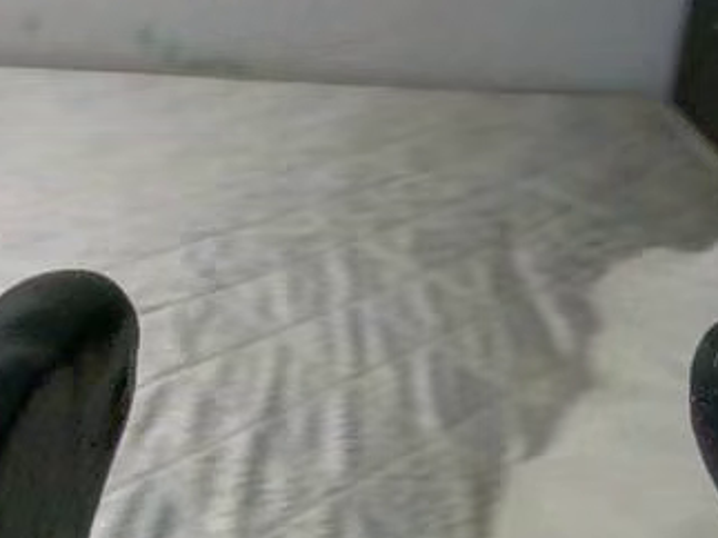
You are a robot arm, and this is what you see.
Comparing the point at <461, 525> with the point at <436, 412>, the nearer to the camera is the point at <461, 525>.
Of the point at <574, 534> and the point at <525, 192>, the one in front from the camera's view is the point at <574, 534>.
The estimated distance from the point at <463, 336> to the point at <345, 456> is 20.6 cm.
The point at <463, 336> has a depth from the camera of 85.0 cm.
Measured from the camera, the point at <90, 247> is 96.0 cm away.
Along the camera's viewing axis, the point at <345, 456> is 69.4 cm out.
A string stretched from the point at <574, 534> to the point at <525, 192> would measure 73.6 cm.
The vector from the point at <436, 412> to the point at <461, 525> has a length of 12.6 cm.
